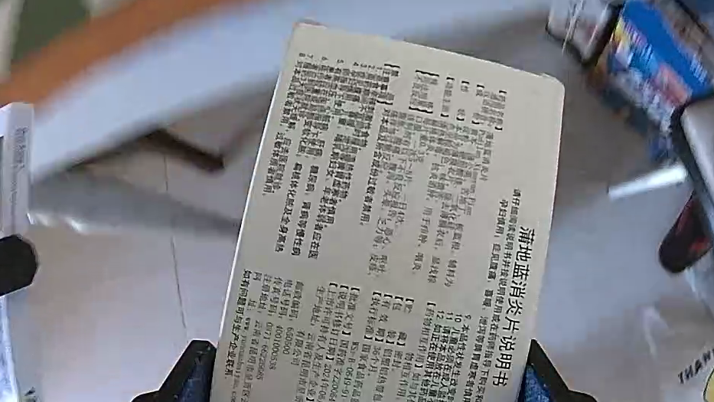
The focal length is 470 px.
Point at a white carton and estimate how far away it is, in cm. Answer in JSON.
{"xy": [389, 261], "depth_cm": 11.1}
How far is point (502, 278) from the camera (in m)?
0.110
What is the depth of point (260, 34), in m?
0.192
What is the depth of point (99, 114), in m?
0.220
